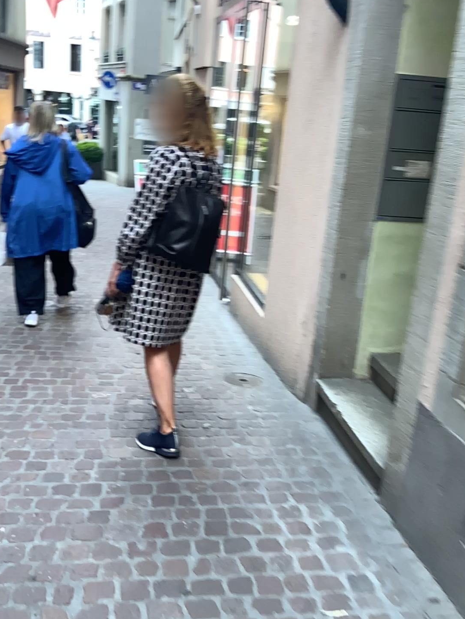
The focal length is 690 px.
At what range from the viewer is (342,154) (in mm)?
3288

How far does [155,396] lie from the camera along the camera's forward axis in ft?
10.0

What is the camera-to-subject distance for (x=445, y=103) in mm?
2346

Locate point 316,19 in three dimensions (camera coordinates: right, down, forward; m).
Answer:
(0.47, -1.63, 3.90)

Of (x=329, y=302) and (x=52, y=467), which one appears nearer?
(x=52, y=467)

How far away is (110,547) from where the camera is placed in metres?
2.33

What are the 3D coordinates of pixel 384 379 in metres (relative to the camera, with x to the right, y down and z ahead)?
(0.76, 0.35, 3.41)

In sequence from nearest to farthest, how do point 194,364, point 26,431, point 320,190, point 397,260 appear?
point 26,431 → point 397,260 → point 320,190 → point 194,364

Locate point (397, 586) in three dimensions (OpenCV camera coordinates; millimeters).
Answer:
(537, 902, 2224)

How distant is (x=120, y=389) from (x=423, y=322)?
204 cm

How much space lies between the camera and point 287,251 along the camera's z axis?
4.22 m

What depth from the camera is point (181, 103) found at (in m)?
2.90

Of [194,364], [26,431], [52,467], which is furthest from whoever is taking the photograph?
[194,364]

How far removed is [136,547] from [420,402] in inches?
43.4

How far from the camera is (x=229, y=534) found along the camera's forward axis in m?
2.46

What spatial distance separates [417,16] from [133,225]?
62.7 inches

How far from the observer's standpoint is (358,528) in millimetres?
2571

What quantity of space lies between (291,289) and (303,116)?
1.03 metres

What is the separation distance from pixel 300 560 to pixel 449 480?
57cm

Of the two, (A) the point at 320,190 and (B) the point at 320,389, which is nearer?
(B) the point at 320,389

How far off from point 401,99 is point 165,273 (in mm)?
1402

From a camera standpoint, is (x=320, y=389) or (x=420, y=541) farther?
(x=320, y=389)

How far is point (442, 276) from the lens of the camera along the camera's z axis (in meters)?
2.29
